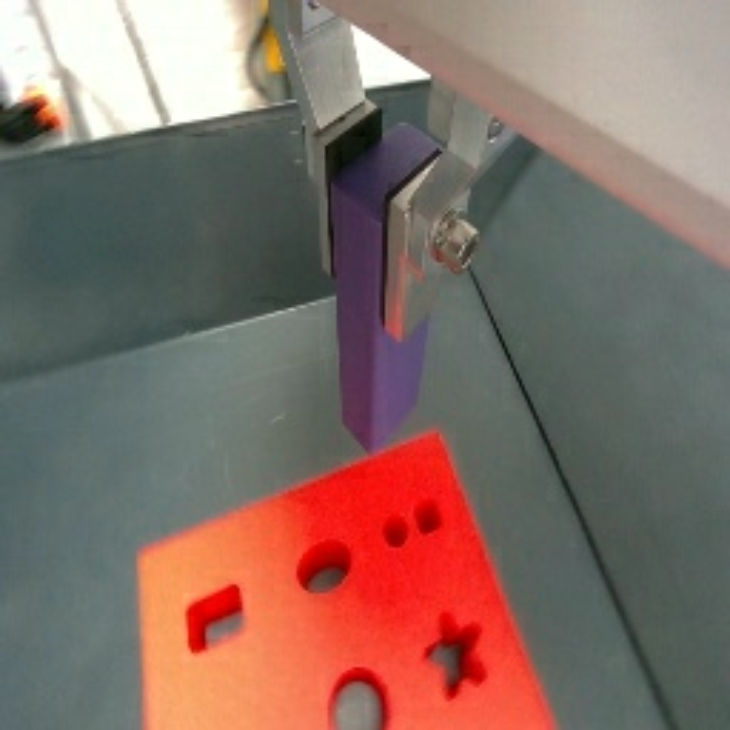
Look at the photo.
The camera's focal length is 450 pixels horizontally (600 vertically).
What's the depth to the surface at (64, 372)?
43cm, roughly.
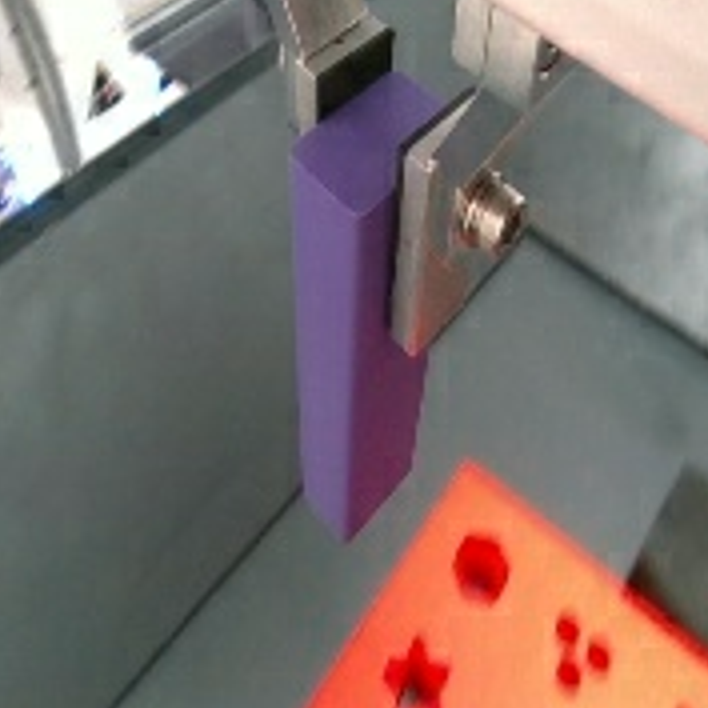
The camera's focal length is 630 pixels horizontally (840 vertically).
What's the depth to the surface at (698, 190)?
55cm, roughly.
